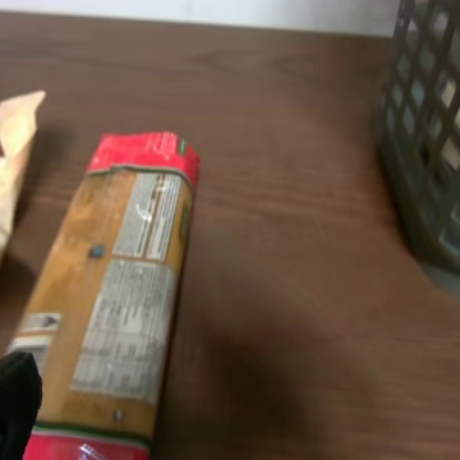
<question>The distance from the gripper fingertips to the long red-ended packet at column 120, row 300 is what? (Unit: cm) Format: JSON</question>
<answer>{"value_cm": 15.5}</answer>
